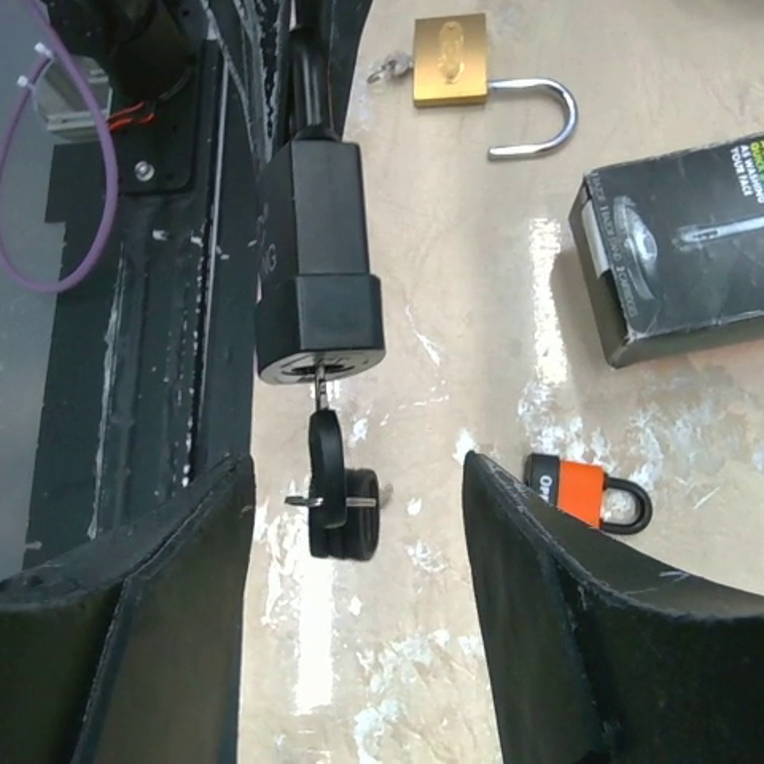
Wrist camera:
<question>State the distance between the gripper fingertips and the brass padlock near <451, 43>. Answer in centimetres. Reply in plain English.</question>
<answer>Right now, the brass padlock near <451, 43> is 38.9 cm from the gripper tips.</answer>
